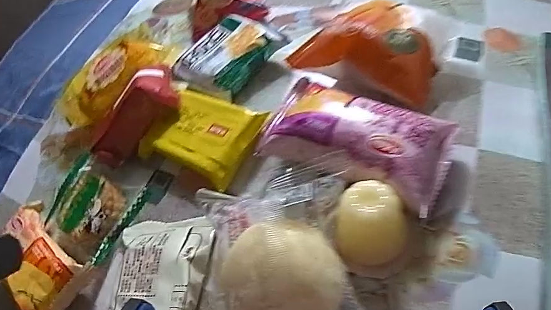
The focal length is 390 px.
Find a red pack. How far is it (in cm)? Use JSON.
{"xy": [136, 115], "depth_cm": 23.8}
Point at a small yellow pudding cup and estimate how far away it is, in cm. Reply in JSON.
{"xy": [370, 222], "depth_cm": 17.3}
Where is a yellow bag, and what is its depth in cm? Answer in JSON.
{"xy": [111, 74], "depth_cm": 26.6}
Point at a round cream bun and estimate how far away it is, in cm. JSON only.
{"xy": [283, 281], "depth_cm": 15.6}
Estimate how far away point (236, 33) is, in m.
0.273
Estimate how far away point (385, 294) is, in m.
0.186
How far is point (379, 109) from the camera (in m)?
0.201
